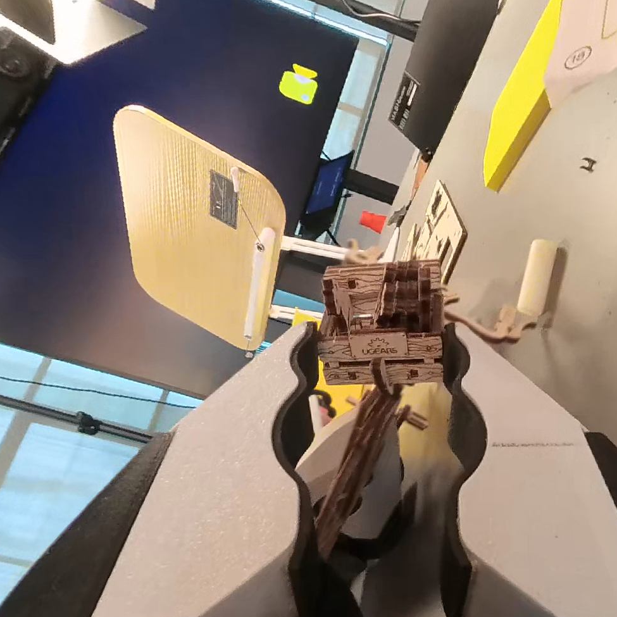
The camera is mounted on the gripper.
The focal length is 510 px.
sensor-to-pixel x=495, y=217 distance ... 10.9 in.
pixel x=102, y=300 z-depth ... 67.9 in.
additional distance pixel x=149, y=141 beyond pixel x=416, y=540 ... 17.4 in.
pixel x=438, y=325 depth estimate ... 5.4 in.
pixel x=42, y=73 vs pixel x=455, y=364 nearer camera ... Pixel x=455, y=364.
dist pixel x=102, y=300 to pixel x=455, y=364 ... 68.3 in.
